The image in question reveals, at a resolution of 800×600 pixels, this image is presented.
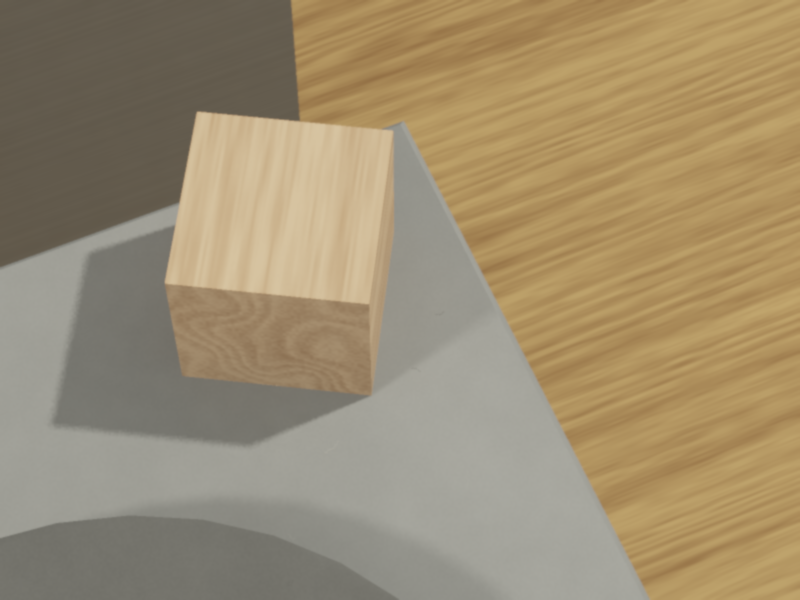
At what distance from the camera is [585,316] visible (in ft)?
5.203

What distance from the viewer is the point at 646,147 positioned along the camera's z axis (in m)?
1.652

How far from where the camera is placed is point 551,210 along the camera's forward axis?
1.627m

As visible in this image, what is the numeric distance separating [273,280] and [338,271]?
0.058 ft

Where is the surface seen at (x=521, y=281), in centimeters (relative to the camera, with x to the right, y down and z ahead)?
(8.5, -1.3, 159.9)

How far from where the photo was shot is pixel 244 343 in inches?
25.10

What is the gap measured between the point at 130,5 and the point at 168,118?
7.9cm

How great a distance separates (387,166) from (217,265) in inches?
2.18

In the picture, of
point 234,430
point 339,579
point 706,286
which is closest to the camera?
point 339,579

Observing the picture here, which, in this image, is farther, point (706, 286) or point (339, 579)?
point (706, 286)

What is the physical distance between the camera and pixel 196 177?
0.628 metres

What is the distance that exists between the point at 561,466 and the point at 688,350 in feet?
3.082

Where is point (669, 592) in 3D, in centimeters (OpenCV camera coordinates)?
(17.6, 19.1, 148.8)

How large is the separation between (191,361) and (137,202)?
289 millimetres

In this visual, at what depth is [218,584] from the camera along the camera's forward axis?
610 mm

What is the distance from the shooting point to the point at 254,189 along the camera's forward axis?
0.626 metres

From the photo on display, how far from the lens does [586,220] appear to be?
5.325ft

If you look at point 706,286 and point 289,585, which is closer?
point 289,585

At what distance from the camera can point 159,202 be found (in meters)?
0.938

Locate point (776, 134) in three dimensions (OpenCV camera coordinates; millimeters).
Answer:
(274, -120, 1657)

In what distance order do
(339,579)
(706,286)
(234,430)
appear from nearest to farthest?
(339,579) → (234,430) → (706,286)

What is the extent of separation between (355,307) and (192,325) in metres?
0.050
